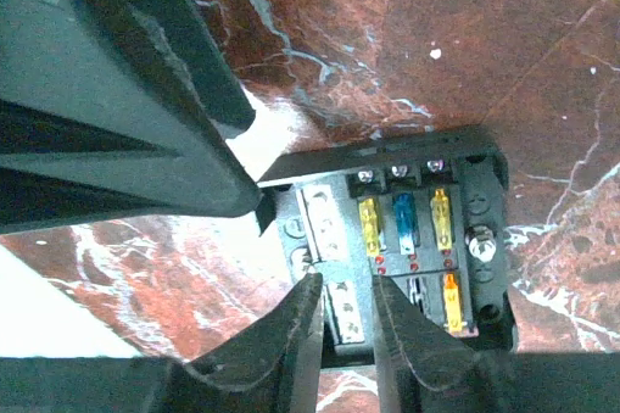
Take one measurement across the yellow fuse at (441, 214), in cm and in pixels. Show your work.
Physical size: about 2.2 cm
Opposite edges: (438, 188), (445, 248)
Apparent size = sqrt((445 - 438)^2 + (248 - 188)^2) = 60 px
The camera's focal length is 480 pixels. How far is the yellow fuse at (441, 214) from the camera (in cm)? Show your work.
Distance = focal length * physical size / apparent size = 480 * 2.2 / 60 = 17.6 cm
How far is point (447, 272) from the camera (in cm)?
17.6
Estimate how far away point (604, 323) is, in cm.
20.8
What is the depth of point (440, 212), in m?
0.17
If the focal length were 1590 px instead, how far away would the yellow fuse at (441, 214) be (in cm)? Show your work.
Distance = focal length * physical size / apparent size = 1590 * 2.2 / 60 = 58.3 cm
